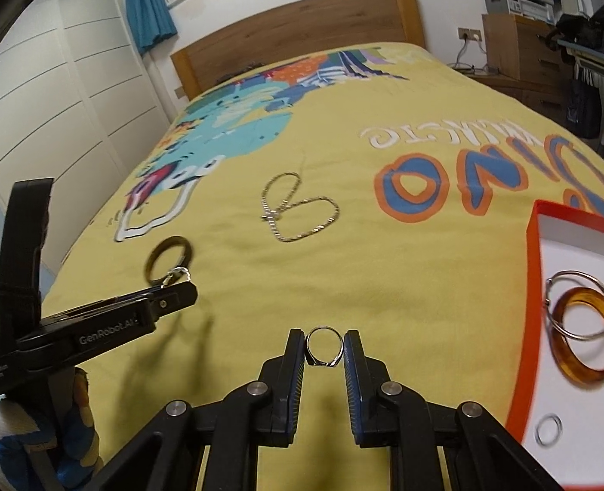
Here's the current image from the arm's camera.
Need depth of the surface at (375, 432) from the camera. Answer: 0.06 metres
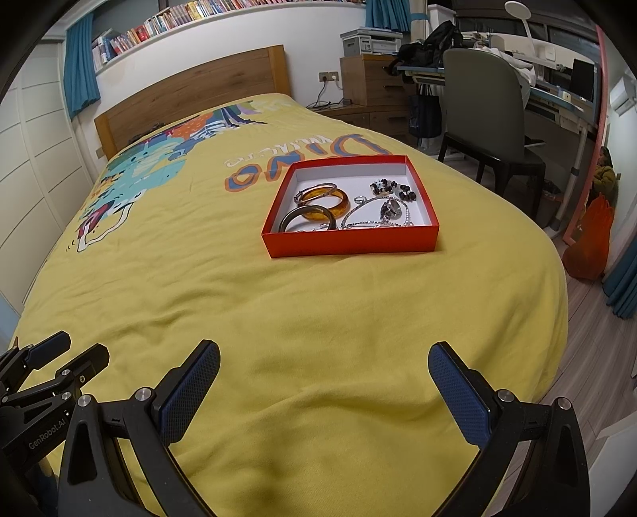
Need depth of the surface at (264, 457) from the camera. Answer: 0.12 metres
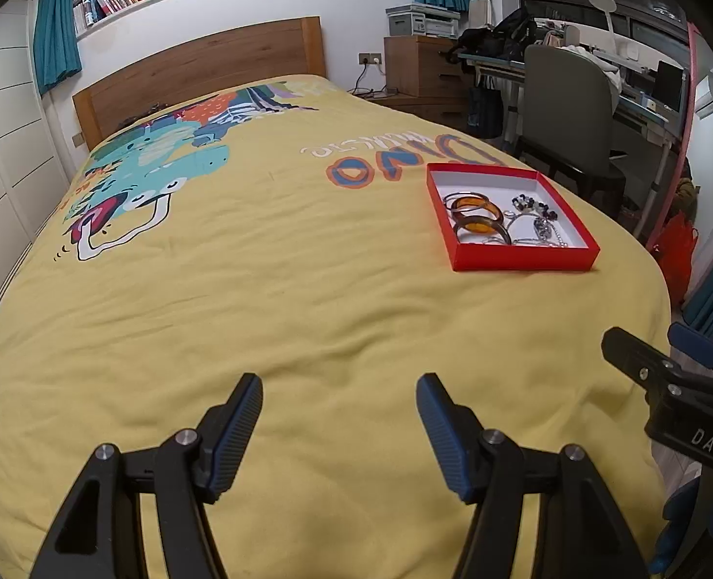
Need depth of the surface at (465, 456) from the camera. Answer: 0.07 metres
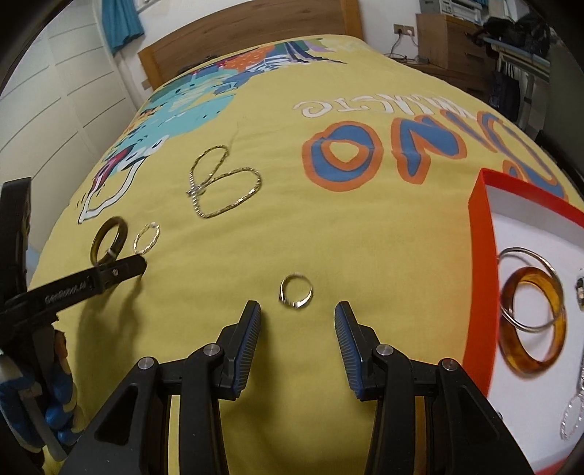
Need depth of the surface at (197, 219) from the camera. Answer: 0.19 metres
